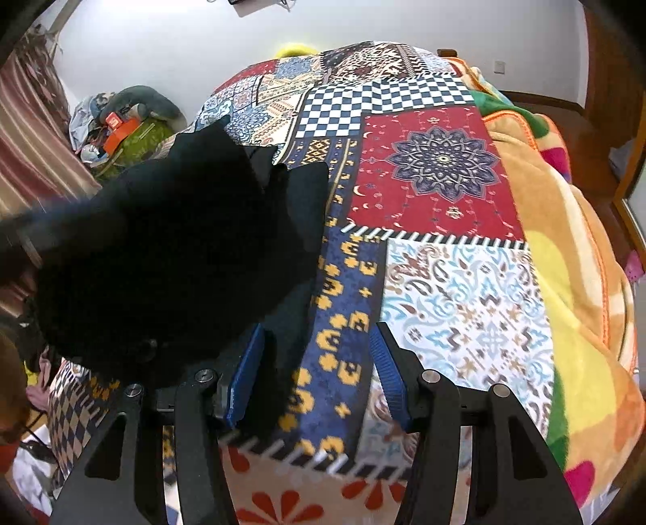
What's the distance to the point at (226, 469) from the camera position?
3.2 in
The point at (433, 237) or the point at (468, 444), which one's closer?
The point at (468, 444)
Could you estimate how far the point at (473, 109) is from the camera?
8.8 in
